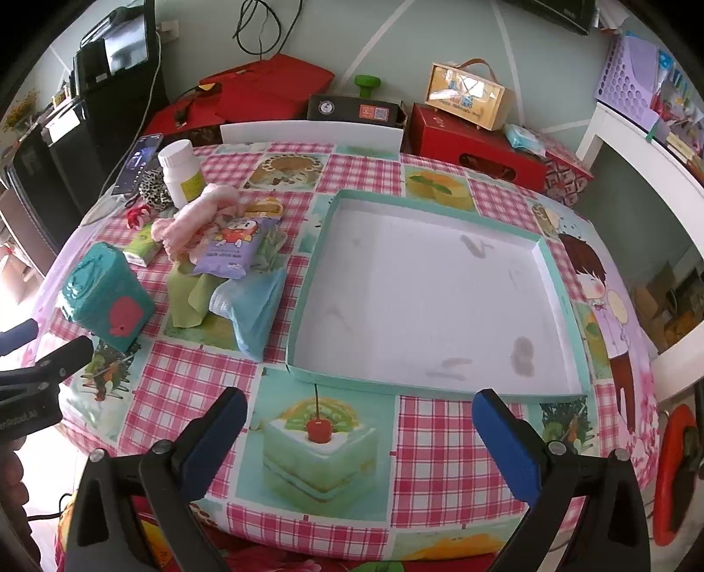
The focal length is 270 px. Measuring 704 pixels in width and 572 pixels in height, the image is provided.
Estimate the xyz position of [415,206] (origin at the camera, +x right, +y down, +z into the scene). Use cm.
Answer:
(7.3, -13.0, 31.5)

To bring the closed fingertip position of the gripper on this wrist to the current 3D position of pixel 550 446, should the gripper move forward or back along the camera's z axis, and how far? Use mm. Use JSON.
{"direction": "back", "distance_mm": 69}

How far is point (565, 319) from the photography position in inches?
9.86

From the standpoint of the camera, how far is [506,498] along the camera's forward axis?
161mm

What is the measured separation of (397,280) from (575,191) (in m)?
0.711

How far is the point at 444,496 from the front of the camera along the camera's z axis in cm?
16.5

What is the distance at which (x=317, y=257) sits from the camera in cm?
27.3

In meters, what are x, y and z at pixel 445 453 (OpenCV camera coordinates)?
(0.070, 0.114, 0.185)

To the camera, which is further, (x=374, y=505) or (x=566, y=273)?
(x=566, y=273)

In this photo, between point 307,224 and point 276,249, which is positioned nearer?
point 276,249

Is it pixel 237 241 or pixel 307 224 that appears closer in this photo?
pixel 237 241

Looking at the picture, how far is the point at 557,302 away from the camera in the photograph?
10.48 inches

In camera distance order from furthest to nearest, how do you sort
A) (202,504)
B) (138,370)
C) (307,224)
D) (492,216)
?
(492,216), (307,224), (138,370), (202,504)

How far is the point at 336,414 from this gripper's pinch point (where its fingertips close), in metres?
0.086

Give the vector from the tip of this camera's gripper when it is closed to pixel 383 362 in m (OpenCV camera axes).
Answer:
(0.022, 0.007, 0.096)

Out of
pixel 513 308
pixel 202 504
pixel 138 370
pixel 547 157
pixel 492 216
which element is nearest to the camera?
pixel 202 504

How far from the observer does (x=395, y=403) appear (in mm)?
208

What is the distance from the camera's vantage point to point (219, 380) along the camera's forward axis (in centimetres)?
20.7

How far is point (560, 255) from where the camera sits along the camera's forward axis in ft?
1.101

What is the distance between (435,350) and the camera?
0.234 m

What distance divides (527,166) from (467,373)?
0.560m

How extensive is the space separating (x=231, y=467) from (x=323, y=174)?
396mm

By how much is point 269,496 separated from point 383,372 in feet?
0.451

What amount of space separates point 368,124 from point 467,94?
0.950 ft

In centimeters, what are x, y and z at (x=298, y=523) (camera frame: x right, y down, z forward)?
(-4.2, 15.5, 14.8)

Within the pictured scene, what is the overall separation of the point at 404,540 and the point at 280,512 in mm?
94

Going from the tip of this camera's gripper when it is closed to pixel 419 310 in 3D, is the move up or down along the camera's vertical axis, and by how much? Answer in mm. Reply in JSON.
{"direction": "up", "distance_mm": 36}
